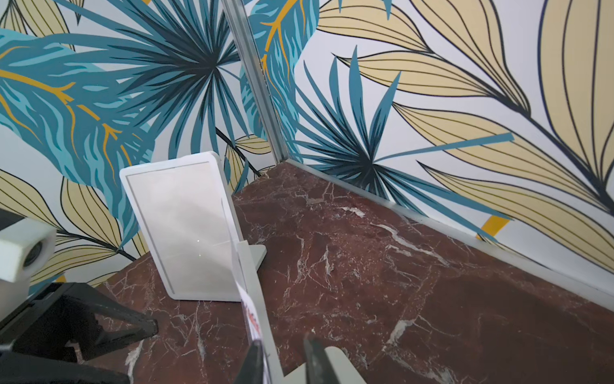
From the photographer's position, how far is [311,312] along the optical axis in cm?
37.9

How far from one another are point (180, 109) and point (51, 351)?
495mm

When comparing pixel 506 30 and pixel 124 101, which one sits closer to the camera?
pixel 506 30

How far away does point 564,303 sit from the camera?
32.4 cm

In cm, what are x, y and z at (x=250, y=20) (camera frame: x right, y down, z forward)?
(-12.8, -35.4, 59.9)

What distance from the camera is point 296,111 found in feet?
2.089

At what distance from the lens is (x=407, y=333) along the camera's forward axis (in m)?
0.331

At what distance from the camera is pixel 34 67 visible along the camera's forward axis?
42.3 cm

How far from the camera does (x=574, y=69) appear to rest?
272 mm

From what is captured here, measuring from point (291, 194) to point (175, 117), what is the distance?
0.304m

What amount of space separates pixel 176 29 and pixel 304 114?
0.309 metres

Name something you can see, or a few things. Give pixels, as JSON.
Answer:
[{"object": "sheet", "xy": [250, 310]}]

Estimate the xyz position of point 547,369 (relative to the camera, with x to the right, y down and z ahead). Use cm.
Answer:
(22.9, 16.0, 28.2)

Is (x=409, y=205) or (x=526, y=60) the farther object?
(x=409, y=205)

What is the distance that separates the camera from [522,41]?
288 mm

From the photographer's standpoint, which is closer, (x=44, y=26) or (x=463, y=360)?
(x=463, y=360)

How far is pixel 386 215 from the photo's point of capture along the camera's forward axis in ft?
1.603

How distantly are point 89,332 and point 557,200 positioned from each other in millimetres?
498
